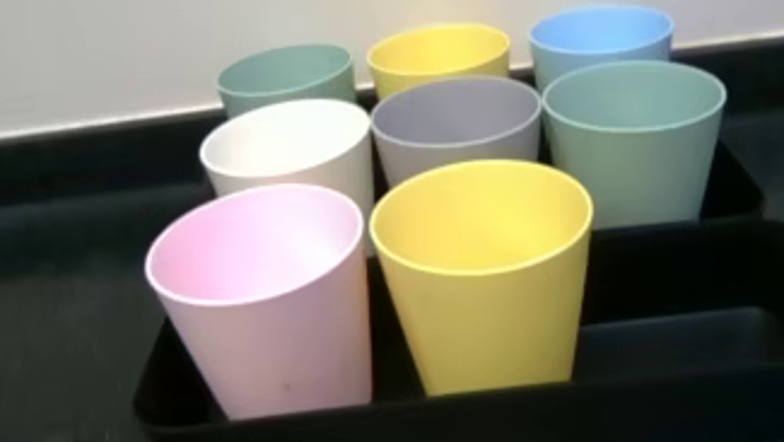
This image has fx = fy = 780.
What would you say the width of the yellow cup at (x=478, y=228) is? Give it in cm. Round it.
about 6 cm
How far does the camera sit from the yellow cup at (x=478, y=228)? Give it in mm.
about 294 mm
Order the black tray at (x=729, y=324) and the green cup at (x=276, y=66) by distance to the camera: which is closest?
the black tray
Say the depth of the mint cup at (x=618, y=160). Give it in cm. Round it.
about 31 cm
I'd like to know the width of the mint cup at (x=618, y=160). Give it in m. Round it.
about 0.06 m
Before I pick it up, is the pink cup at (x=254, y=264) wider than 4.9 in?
no
